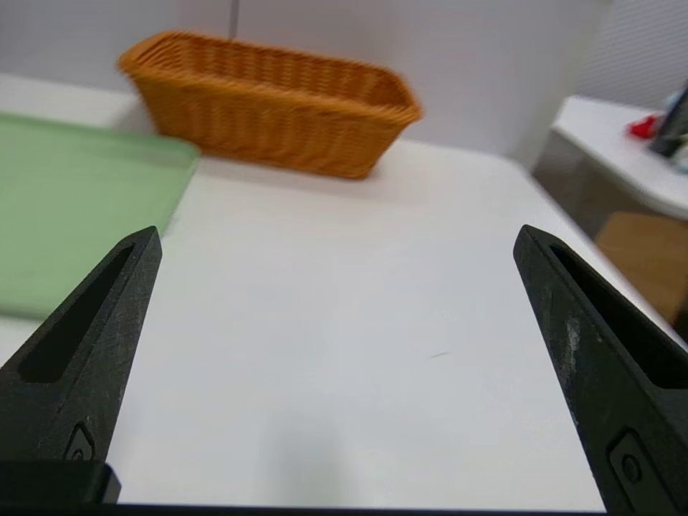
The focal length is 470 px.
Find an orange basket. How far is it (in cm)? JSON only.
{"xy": [274, 106], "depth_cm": 42.7}
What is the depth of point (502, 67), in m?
0.58
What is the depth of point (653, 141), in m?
0.81
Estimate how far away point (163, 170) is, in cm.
44.2
